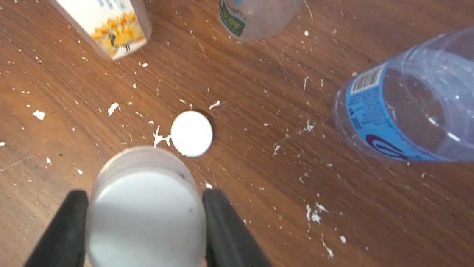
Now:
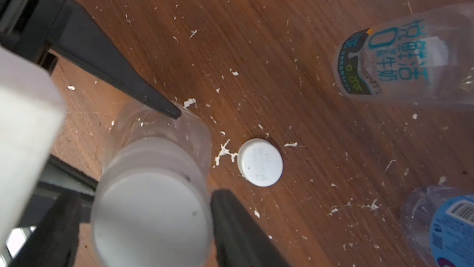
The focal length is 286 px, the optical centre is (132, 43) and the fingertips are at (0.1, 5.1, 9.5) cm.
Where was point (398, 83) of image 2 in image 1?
out of view
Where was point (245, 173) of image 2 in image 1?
[183, 150]
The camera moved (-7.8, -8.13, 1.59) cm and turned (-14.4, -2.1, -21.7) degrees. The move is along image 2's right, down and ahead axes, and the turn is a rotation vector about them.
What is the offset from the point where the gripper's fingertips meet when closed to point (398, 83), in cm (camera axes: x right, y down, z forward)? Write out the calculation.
In image 1: out of view, so can't triangulate
Depth ≈ 20.2 cm
Right of the camera ≈ 18.8 cm
Down from the camera ≈ 2.6 cm
Offset = (right, down, depth) - fingertips = (18.8, 2.6, 20.2) - (0.1, 5.1, 9.5) = (18.7, -2.5, 10.7) cm
Between the fingers? no
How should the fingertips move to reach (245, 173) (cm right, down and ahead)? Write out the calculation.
In image 1: (183, 150)
Lens distortion: small
With the camera's turn undone = (183, 150) rotated by (14.4, 2.1, 21.7) degrees = (162, 88)
Parallax in y = 88 - 173 = -85 px
Pixels from centre = 88 - 43 = 45 px
Depth = (focal length × move down - pixels from centre × move ahead) / parallax = (286 × (-8.13) - 45 × 1.59) / (-85) = (-2325.18 - 71.55) / (-85) = -2396.73 / (-85) = 28.2 cm
Right of the camera ≈ 11.1 cm
Down from the camera ≈ 11.9 cm
Offset = (right, down, depth) - fingertips = (11.1, 11.9, 28.2) - (0.1, 5.1, 9.5) = (11.0, 6.8, 18.7) cm
Between the fingers? no
